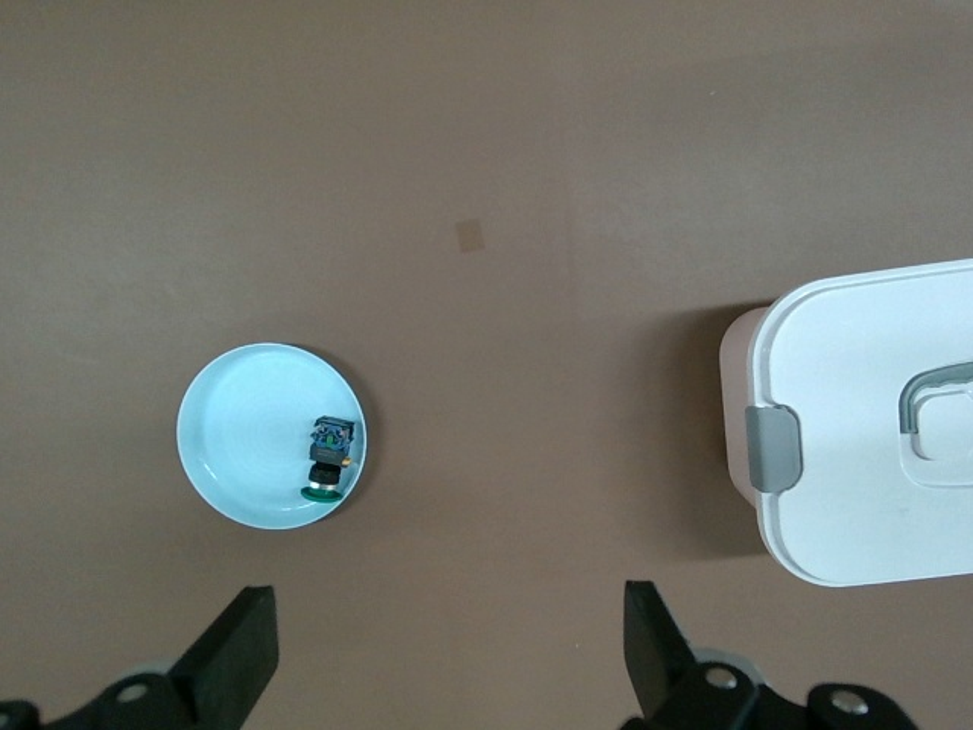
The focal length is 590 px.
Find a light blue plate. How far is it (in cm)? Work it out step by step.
Location: (251, 406)
Endpoints: (177, 436), (365, 436)
Span in pixels = 365 − 177 = 188 px
Actual span ≈ 18.5 cm
Depth = focal length × actual span ÷ span in pixels = 590 × 18.5 ÷ 188 = 58.1 cm
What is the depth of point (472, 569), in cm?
60.4
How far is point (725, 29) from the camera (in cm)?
54.6
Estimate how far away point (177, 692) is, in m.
0.10
